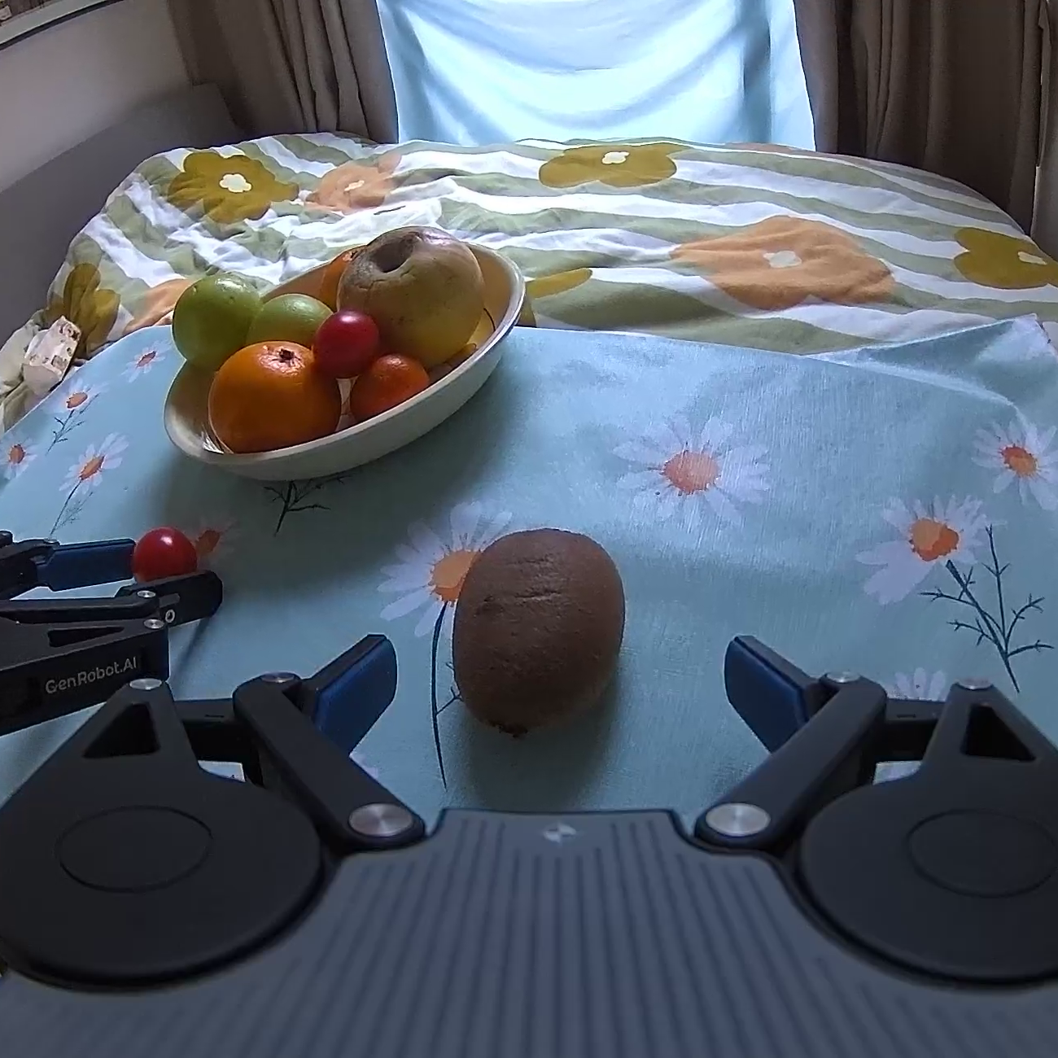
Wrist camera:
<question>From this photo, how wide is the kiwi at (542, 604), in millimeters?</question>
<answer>46</answer>
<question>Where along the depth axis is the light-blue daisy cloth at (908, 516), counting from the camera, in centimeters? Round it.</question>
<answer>20</answer>
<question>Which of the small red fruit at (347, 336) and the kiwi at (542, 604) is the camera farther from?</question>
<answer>small red fruit</answer>
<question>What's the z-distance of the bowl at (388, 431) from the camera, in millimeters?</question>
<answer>235</answer>
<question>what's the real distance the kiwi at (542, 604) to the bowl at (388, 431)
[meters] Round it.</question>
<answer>0.11</answer>
